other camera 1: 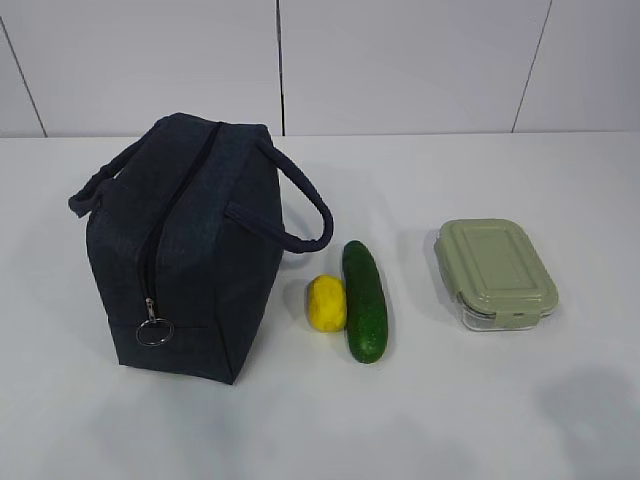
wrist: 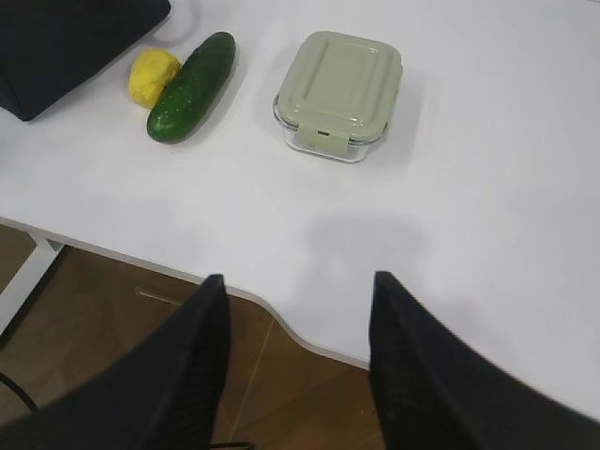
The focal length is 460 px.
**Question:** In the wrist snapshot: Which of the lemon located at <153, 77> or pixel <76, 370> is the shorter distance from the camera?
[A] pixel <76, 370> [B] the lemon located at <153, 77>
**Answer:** B

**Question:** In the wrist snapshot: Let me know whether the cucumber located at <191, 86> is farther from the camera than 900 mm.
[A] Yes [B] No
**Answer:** B

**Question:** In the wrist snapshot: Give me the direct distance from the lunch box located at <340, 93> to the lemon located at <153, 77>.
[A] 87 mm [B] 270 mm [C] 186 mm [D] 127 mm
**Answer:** C

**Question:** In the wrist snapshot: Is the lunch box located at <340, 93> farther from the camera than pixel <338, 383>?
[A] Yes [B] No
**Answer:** B

